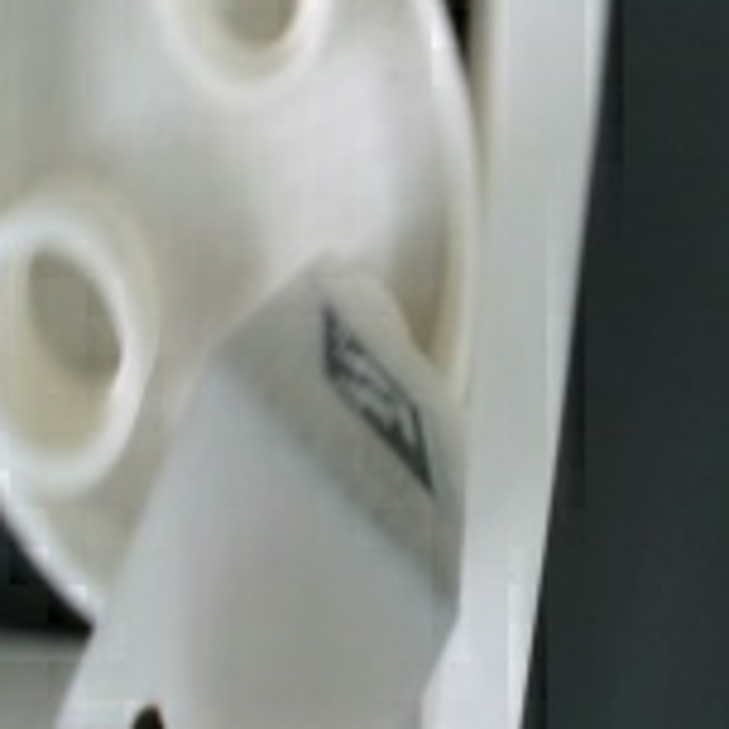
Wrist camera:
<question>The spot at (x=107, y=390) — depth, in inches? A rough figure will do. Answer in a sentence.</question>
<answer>From where the picture was taken, the spot at (x=107, y=390) is about 7 in away.</answer>
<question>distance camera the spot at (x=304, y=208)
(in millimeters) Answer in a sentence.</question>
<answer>The distance between the lens and the spot at (x=304, y=208) is 169 mm.</answer>
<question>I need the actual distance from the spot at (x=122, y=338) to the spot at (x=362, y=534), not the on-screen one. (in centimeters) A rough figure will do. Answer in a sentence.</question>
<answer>A straight line from the spot at (x=122, y=338) to the spot at (x=362, y=534) would be 8 cm long.</answer>
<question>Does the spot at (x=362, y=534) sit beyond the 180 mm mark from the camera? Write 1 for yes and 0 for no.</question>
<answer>0</answer>
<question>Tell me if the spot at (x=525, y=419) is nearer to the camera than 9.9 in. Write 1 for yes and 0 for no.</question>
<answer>1</answer>
